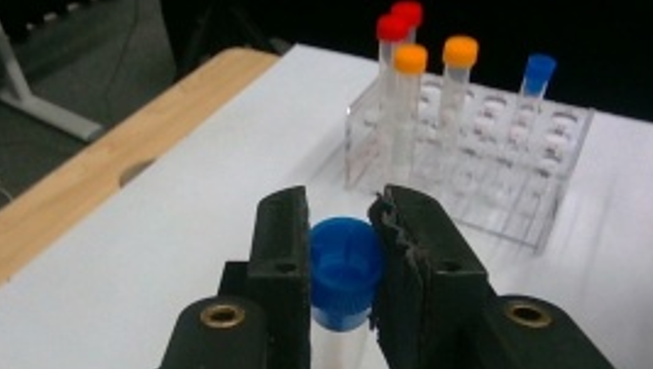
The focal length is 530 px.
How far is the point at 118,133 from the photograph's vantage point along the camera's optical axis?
53.2cm

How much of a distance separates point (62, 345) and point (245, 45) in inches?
52.33

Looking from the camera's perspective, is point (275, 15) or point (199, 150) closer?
point (199, 150)

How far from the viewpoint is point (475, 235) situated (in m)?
0.389

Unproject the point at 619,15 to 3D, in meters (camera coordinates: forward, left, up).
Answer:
(0.882, -0.462, 0.265)

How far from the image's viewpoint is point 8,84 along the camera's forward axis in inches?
63.33

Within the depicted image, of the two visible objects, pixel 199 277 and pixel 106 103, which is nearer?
pixel 199 277

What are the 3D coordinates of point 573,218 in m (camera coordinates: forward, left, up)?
(0.403, -0.182, -0.026)

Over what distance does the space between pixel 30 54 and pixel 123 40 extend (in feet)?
1.157

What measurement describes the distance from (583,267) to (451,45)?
174mm

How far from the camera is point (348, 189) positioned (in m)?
0.429

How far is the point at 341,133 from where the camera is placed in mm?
491

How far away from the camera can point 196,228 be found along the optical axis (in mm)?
399

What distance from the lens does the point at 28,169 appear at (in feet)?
4.661

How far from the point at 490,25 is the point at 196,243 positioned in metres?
0.832

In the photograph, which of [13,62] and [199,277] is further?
[13,62]

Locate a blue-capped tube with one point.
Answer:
(338, 338)

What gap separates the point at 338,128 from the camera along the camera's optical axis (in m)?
0.498
